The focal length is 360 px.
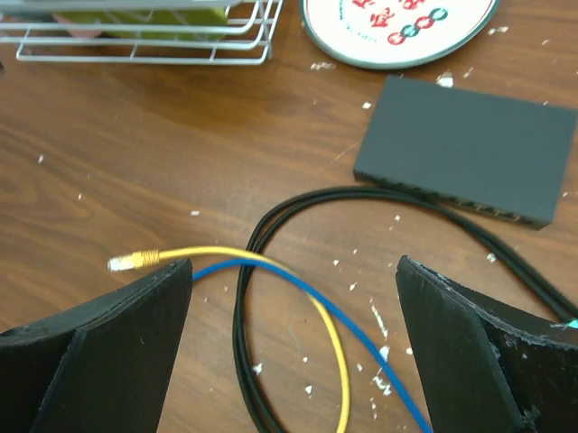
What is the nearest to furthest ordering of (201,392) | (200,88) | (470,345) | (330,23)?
1. (470,345)
2. (201,392)
3. (330,23)
4. (200,88)

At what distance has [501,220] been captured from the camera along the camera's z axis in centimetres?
29.5

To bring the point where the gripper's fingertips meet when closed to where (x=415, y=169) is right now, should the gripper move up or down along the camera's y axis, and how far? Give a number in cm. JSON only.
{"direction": "up", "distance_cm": 6.3}

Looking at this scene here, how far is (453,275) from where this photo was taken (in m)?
0.292

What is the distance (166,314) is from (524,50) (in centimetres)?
38.8

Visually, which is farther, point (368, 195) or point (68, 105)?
point (68, 105)

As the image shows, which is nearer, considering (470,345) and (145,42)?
(470,345)

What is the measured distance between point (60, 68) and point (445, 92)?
0.483 m

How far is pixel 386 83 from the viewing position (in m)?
0.326

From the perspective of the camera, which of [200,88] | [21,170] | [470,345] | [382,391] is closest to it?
[470,345]

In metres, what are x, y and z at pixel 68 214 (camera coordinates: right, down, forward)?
(-0.259, -0.009, 0.400)

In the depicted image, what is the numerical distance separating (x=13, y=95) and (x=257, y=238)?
41.8 cm

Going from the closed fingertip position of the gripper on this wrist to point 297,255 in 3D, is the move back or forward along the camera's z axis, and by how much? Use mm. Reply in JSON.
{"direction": "forward", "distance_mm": 177}

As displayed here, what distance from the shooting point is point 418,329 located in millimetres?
124

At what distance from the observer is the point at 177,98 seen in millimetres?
410

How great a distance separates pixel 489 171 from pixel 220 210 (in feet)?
0.800

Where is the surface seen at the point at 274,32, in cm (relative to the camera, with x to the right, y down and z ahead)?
(-2.5, -21.7, 40.5)

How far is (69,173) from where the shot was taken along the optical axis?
415mm

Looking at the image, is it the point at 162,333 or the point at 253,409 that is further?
the point at 253,409

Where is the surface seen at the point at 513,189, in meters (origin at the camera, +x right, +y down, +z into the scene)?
(0.171, -0.025, 0.277)

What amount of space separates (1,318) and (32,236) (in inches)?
3.64

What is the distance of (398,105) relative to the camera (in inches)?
12.49

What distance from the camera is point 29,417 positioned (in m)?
0.063

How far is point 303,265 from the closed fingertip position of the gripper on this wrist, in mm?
174

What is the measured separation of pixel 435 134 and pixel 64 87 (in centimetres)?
46.1

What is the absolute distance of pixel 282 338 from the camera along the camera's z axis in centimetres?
30.9

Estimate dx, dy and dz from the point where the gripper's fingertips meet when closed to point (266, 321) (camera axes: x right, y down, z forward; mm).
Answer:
(-25, 71, 166)
